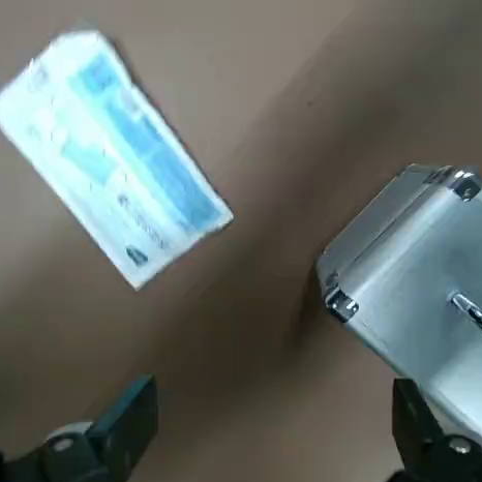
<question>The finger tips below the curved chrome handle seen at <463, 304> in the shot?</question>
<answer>Yes.</answer>
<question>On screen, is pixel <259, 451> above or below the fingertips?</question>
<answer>In the image, pixel <259, 451> is below the fingertips.</answer>
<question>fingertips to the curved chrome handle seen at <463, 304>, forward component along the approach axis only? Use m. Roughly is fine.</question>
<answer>About 0.16 m.</answer>
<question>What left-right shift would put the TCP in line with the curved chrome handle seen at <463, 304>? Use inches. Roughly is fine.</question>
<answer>Roughly 5 in to the right.</answer>
